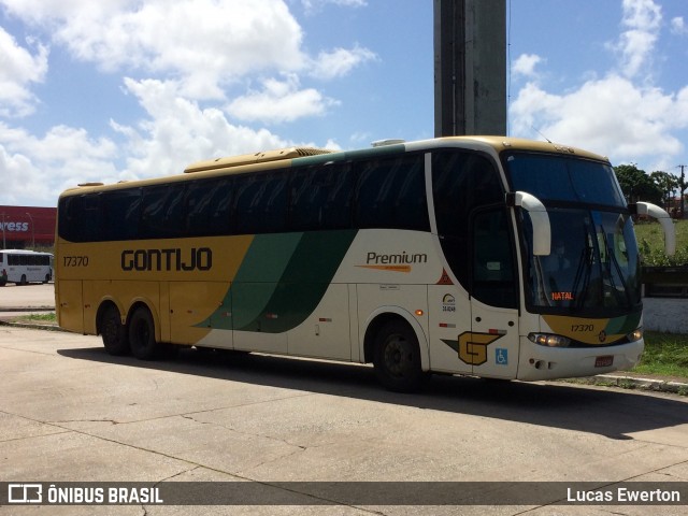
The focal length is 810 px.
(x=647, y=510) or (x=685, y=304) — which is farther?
(x=685, y=304)

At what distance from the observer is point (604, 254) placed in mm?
10547

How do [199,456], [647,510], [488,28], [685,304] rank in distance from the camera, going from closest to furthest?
[647,510] → [199,456] → [685,304] → [488,28]

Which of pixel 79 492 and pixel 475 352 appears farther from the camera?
pixel 475 352

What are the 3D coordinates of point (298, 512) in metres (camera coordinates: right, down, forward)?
(-0.34, 1.87, 5.92)

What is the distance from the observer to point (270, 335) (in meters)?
13.7

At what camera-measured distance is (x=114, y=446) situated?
814 centimetres

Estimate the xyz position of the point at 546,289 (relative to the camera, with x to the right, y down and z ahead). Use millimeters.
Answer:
(2517, 394, 10016)

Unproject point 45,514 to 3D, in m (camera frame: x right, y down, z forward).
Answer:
(-2.22, 1.90, 5.99)

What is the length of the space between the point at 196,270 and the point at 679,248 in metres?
11.2

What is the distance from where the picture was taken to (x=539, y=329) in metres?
9.97

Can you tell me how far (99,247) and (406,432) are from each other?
428 inches

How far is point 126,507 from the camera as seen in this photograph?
6.10 meters

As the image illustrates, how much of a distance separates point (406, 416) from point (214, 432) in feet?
7.69

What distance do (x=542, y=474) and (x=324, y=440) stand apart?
240 cm

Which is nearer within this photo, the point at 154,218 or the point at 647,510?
the point at 647,510

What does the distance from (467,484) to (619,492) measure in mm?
1189

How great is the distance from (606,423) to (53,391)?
25.7 feet

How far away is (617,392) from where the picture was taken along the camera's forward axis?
11680 mm

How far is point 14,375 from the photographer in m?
13.8

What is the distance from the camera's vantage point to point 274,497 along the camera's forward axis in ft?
20.7

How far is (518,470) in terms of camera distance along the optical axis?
23.1ft

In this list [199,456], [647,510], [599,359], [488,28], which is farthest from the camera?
[488,28]
